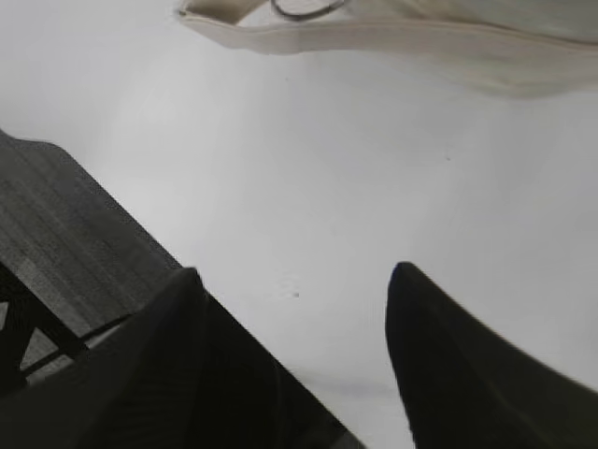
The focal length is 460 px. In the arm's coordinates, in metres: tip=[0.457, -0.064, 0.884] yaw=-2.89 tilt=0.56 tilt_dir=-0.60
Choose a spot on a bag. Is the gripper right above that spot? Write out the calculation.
Bag: pixel (462, 36)
Where the gripper would land: (381, 254)
Gap right in the image ≈ 0.038 m
Gap up in the image ≈ 0.102 m
Image right, in the arm's axes = (cos(yaw), sin(yaw)) = (cos(-2.89), sin(-2.89)) = (-0.969, -0.249)
Image up, in the arm's axes = (-sin(yaw), cos(yaw)) = (0.249, -0.969)
Move = gap right × image right + gap up × image up = 0.038 × (-0.969, -0.249) + 0.102 × (0.249, -0.969) = (-0.011, -0.108) m
Target = tip + move = (0.457, -0.064) + (-0.011, -0.108) = (0.446, -0.172) m
Distance to move = √((-0.011)² + (-0.108)²) = 0.109 m
Lined up (within 0.02 m)? 0.109 ≥ 0.02, so no
